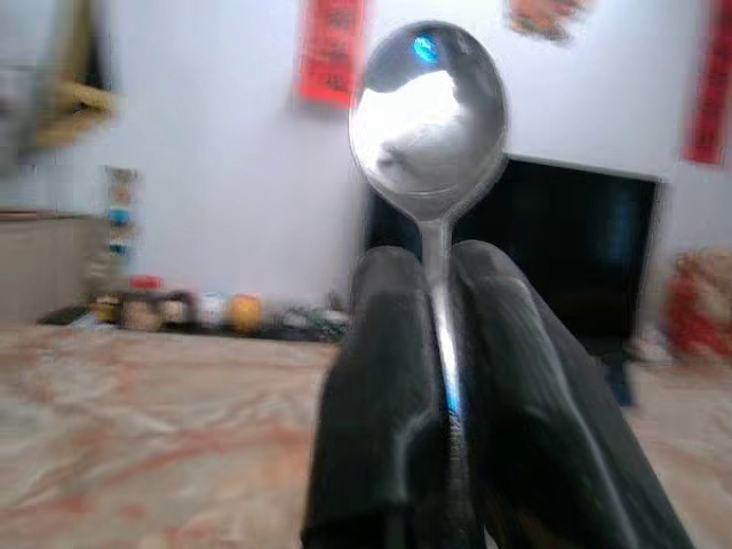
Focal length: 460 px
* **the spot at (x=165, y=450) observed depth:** 475 millimetres
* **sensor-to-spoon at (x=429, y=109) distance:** 118 millimetres
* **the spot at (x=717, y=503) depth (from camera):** 478 millimetres
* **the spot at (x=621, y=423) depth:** 65 millimetres
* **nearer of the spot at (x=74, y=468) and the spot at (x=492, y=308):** The spot at (x=492, y=308)
